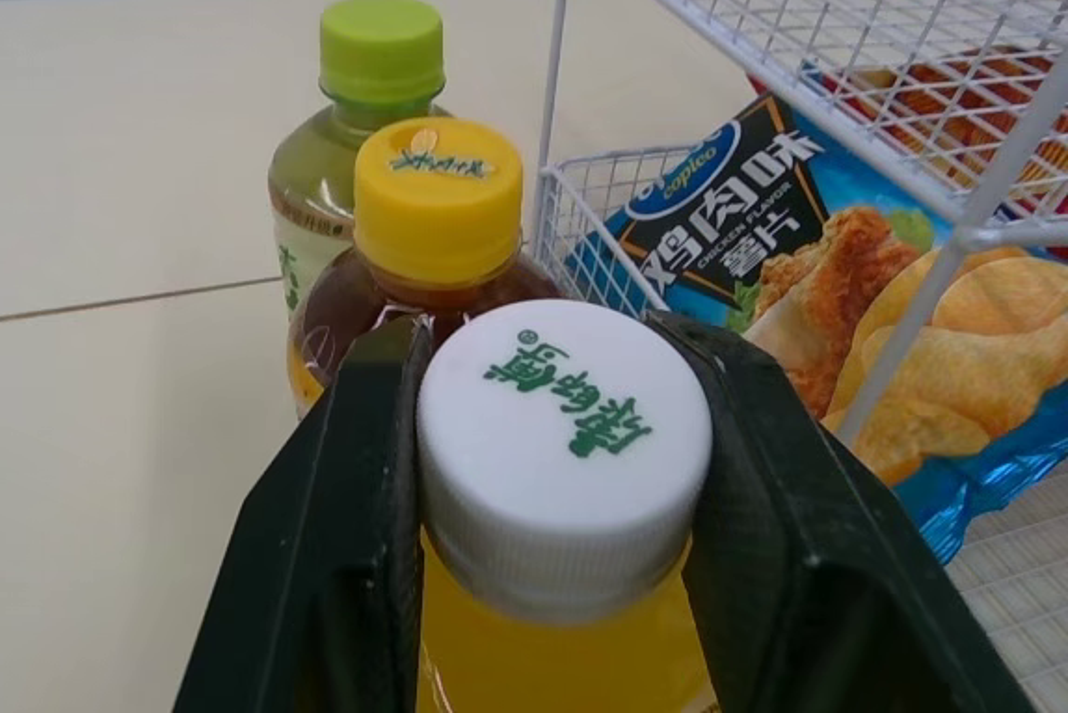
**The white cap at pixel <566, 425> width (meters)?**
I'd say 0.029 meters.

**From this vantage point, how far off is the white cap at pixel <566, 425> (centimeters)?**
Somewhere near 7.5 centimeters.

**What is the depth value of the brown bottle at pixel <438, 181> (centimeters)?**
It's 11.3 centimeters away.

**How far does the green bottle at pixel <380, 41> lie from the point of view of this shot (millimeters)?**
The green bottle at pixel <380, 41> sits about 151 millimeters away.

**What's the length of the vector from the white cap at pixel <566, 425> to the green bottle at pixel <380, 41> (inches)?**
The distance is about 4.0 inches.

